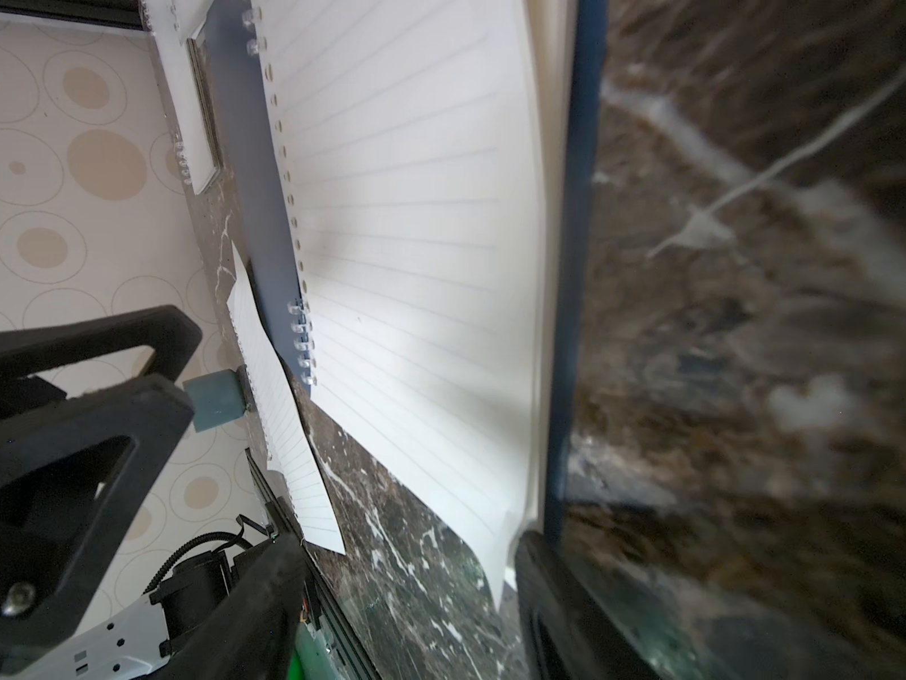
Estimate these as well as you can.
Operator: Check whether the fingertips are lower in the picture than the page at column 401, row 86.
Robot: yes
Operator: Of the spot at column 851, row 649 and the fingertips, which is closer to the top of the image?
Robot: the fingertips
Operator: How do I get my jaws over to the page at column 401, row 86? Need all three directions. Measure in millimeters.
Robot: 3 left; 98 up; 49 forward
